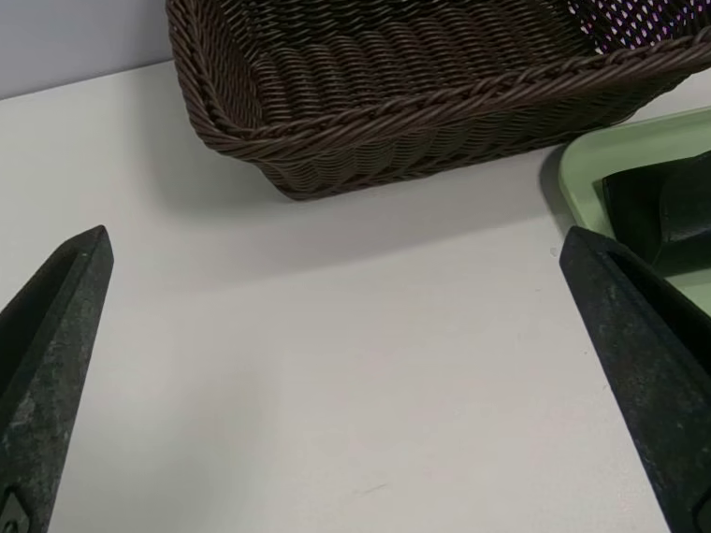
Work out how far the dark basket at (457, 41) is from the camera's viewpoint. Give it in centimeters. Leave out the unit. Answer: 43.4
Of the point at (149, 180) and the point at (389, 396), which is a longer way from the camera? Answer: point at (149, 180)
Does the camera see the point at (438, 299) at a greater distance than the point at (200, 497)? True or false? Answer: true
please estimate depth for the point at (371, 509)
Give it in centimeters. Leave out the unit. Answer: 29.7
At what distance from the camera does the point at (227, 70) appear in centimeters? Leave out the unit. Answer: 36.9
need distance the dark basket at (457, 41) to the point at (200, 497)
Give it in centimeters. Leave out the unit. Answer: 34.1
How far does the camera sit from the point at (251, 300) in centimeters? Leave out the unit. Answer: 35.4
